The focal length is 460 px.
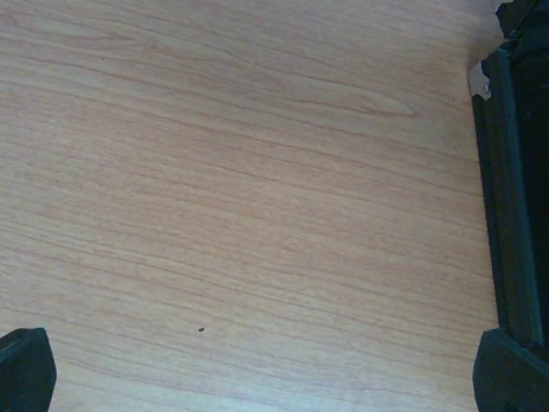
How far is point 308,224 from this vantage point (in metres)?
0.246

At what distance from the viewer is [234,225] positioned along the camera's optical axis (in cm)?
24.2

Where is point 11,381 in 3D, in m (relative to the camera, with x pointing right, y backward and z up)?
(-0.045, -0.079, -0.030)

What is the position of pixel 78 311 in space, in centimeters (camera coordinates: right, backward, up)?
(-9.9, -23.2, -5.4)

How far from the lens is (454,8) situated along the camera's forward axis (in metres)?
0.262

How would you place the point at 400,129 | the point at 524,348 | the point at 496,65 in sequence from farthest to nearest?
the point at 400,129
the point at 496,65
the point at 524,348

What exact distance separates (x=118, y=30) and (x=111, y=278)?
133mm

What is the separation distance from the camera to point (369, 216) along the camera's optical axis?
0.249m

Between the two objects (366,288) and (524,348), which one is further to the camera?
(366,288)

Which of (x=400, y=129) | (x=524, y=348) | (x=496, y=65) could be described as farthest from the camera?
(x=400, y=129)

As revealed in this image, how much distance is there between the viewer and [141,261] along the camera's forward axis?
237 millimetres

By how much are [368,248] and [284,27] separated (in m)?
0.129

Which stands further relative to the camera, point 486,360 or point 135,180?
point 135,180

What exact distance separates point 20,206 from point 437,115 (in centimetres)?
22.8

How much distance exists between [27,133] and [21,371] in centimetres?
18.9

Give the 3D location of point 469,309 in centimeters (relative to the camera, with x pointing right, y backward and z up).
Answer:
(10.3, -24.9, -5.5)

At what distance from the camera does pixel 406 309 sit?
9.70 inches

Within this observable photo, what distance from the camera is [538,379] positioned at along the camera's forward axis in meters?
0.077

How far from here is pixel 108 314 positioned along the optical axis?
233 mm

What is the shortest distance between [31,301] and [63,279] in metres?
0.019

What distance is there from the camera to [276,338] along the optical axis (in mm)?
240

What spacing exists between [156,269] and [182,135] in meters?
0.071

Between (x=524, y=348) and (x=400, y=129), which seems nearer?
(x=524, y=348)
